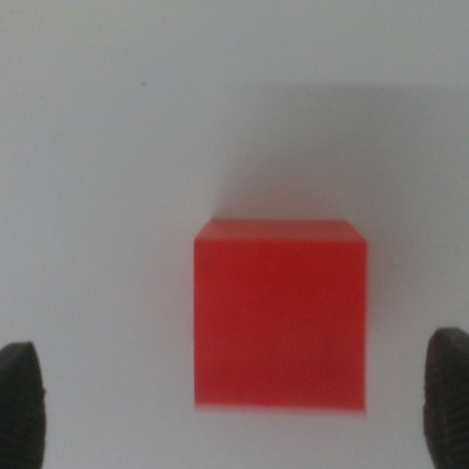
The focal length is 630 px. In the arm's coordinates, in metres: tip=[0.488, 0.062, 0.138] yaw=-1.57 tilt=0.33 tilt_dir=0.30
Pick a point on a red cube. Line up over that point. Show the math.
Red cube: pixel (280, 314)
Where the gripper would land: (258, 316)
Gap right in the picture ~ 0.006 m
Gap up in the picture ~ 0.000 m
Picture right, in the arm's axes = (cos(yaw), sin(yaw)) = (cos(-1.57), sin(-1.57)) = (0.001, -1.000)
Picture up, in the arm's axes = (-sin(yaw), cos(yaw)) = (1.000, 0.001)
Move = gap right * picture right + gap up * picture up = 0.006 * (0.001, -1.000) + 0.000 * (1.000, 0.001) = (0.000, -0.006) m
New position = tip + move = (0.488, 0.062) + (0.000, -0.006) = (0.488, 0.056) m
Length of the move = sqrt(0.000**2 + (-0.006)**2) = 0.006 m
Already lined up (within 0.02 m)? 0.006 < 0.02, so yes
